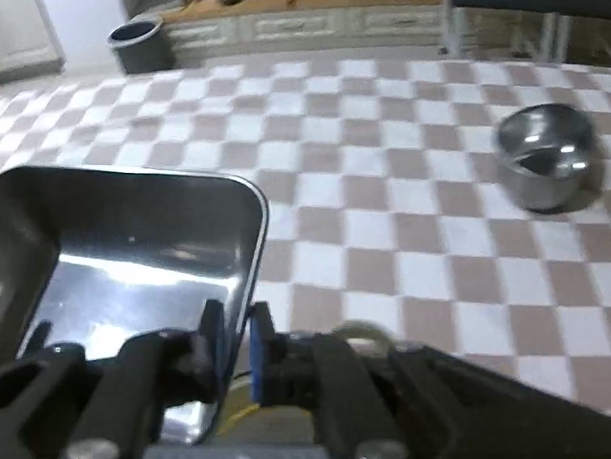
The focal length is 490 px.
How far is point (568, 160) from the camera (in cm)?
36.0
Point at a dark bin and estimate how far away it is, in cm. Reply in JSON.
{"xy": [140, 47], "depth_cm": 198.7}
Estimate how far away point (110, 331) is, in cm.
18.4
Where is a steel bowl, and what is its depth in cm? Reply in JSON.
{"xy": [544, 145], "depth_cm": 37.2}
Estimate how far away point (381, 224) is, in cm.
36.8
